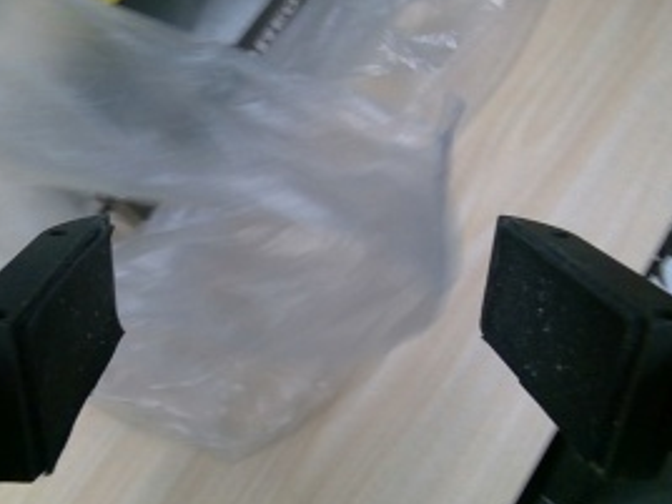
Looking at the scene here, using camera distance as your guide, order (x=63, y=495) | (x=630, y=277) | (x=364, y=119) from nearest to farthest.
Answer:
(x=630, y=277)
(x=63, y=495)
(x=364, y=119)

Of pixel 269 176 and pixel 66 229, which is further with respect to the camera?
pixel 269 176

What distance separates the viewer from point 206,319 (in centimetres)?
21.5

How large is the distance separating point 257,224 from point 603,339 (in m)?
0.162

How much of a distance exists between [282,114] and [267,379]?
0.111 meters

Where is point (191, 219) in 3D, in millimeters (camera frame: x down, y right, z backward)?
(-14, -61, -222)

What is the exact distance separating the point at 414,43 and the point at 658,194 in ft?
0.388

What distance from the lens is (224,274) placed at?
22.0cm

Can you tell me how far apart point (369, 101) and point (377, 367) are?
11.3 centimetres

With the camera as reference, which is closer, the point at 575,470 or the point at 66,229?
the point at 66,229

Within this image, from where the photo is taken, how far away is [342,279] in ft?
0.731

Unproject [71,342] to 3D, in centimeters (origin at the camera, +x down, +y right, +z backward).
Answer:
(1.4, -4.1, -8.0)

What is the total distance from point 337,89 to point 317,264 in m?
0.078

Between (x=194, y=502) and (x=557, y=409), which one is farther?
(x=194, y=502)

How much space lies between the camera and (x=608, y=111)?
0.246m

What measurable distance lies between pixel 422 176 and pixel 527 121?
0.052m

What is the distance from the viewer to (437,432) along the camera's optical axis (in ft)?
0.695

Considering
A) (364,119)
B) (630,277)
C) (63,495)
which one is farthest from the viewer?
(364,119)

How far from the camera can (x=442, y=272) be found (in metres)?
0.226

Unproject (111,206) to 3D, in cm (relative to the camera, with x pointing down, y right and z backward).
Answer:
(-1.9, -9.6, -22.2)

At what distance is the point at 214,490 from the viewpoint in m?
0.201

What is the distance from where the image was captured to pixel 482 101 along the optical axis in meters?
0.244

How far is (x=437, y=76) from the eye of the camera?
0.246 meters
